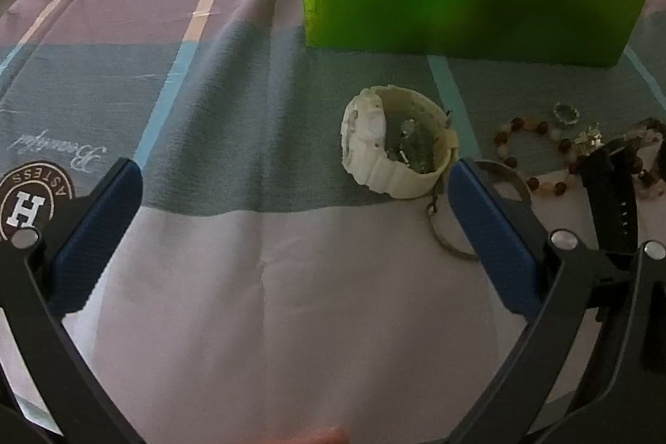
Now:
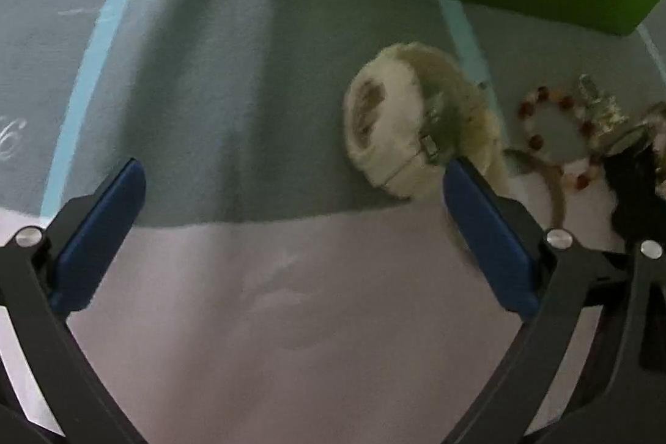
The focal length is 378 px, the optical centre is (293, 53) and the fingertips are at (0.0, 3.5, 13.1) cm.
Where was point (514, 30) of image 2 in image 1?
[493, 75]
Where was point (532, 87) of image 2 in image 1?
[507, 119]
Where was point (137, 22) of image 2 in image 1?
[194, 83]
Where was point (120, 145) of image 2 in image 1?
[178, 161]
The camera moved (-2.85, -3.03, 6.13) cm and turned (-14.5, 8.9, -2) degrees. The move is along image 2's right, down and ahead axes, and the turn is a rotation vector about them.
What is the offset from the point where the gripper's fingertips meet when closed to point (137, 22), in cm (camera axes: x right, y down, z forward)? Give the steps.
In image 1: (194, 83)
Lens distortion: small
Without the rotation = (194, 83) rotated by (14.5, -8.9, 2) degrees = (127, -19)
Disparity in y = -19 - 22 = -41 px
Pixels from centre = -19 - 53 = -72 px
Depth = (focal length * move down - pixels from centre * move ahead) / disparity = (378 * (-3.03) - (-72) * 6.13) / (-41) = (-1145.34 - (-441.36)) / (-41) = -703.98 / (-41) = 17.2 cm
Right of the camera ~ -7.6 cm
Down from the camera ~ -1.5 cm
Offset = (right, down, depth) - fingertips = (-7.6, -1.5, 17.2) - (0.0, 3.5, 13.1) = (-7.6, -5.0, 4.1) cm
Between the fingers? no
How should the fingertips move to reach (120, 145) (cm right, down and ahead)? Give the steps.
In image 1: (178, 161)
Lens distortion: large, but it has little effect on this depth
Without the rotation = (178, 161) rotated by (14.5, -8.9, 2) degrees = (114, 61)
Disparity in y = 61 - 145 = -84 px
Pixels from centre = 61 - 53 = 8 px
Depth = (focal length * move down - pixels from centre * move ahead) / disparity = (378 * (-3.03) - 8 * 6.13) / (-84) = (-1145.34 - 49.04) / (-84) = -1194.38 / (-84) = 14.2 cm
Right of the camera ~ -7.2 cm
Down from the camera ~ 3.8 cm
Offset = (right, down, depth) - fingertips = (-7.2, 3.8, 14.2) - (0.0, 3.5, 13.1) = (-7.2, 0.3, 1.1) cm
Between the fingers? no
